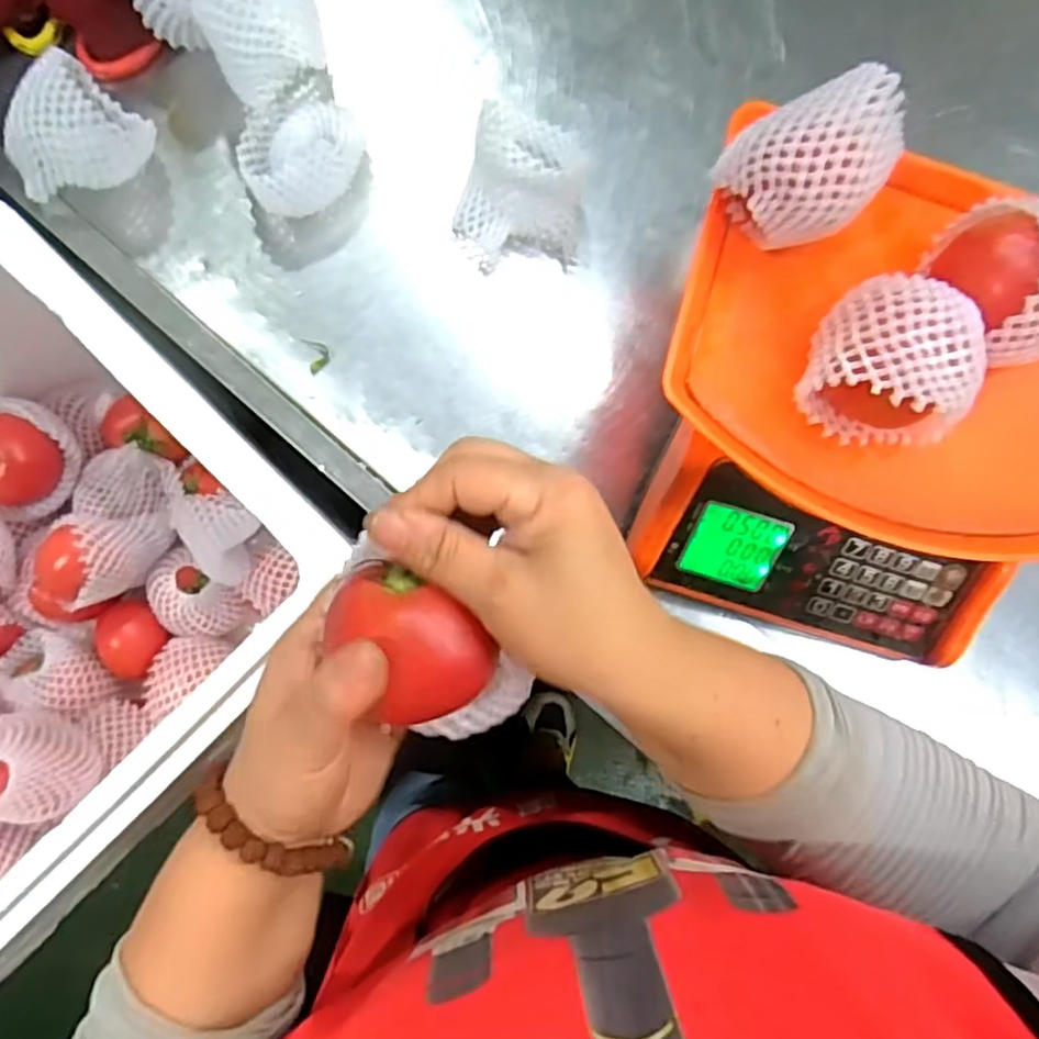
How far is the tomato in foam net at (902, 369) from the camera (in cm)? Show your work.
Edges: (797, 382), (984, 382)
Real span ≈ 9.8 cm
Span in the image = 984 - 797 = 187 px
Focal length ≈ 710 px
Distance = focal length * real span / span in the image = 710 * 9.8 / 187 = 37.2 cm
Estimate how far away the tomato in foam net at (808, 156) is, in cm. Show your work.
Edges: (714, 190), (904, 91)
Real span ≈ 11.2 cm
Span in the image = sqrt((904 - 714)^2 + (190 - 91)^2) = 214 px
Distance = focal length * real span / span in the image = 710 * 11.2 / 214 = 37.2 cm
